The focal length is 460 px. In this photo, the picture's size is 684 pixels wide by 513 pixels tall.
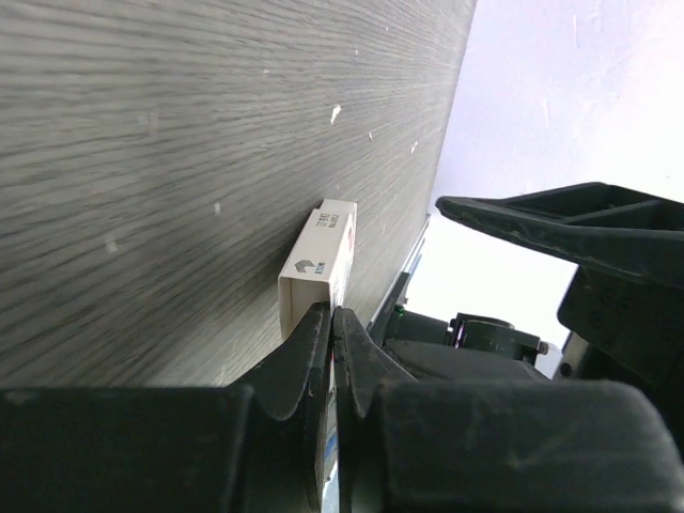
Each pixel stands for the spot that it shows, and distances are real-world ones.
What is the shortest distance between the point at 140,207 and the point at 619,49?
2.273ft

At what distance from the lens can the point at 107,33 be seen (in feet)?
0.224

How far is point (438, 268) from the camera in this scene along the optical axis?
2.571ft

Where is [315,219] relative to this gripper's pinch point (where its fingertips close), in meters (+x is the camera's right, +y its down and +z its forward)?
(-0.005, -0.033, 0.024)

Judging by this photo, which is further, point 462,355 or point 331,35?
point 462,355

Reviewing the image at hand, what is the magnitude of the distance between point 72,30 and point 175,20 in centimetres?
2.3

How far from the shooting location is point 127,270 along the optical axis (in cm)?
8.7

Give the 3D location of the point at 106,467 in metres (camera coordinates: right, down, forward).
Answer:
(-0.016, 0.014, 0.030)

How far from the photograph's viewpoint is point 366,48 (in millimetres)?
194

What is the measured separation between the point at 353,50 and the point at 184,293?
12.0cm

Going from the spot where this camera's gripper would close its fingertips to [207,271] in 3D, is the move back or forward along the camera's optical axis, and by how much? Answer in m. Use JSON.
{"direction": "back", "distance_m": 0.034}

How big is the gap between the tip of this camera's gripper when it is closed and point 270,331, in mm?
34

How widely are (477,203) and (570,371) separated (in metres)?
0.092

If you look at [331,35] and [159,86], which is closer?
[159,86]

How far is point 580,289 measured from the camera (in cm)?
19.1

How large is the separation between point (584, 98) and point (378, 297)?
428 mm

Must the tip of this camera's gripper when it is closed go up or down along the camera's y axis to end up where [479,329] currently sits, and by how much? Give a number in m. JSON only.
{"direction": "down", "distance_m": 0.052}

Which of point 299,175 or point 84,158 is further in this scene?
point 299,175

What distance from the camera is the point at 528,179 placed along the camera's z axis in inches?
26.72

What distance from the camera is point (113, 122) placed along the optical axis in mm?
74

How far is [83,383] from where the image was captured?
0.083m

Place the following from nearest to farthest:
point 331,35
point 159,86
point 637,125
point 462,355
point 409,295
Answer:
point 159,86
point 331,35
point 462,355
point 637,125
point 409,295

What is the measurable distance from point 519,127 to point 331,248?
592 mm

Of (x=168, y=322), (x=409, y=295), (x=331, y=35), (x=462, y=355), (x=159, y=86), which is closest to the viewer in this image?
(x=159, y=86)

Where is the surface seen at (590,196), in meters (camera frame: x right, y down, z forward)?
(0.096, -0.023, 0.178)

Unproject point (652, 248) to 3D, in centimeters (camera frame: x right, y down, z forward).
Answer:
(8.8, -0.2, 13.1)

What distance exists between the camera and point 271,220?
145 millimetres
